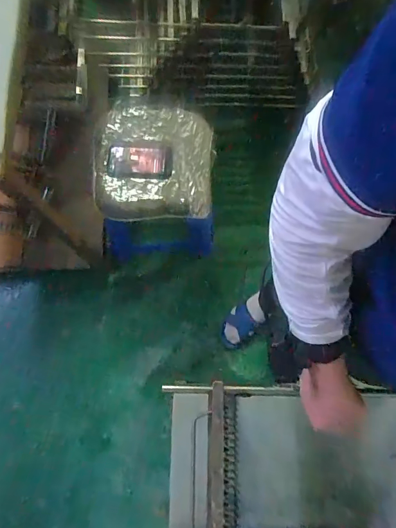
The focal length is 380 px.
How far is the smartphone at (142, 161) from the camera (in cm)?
94.1
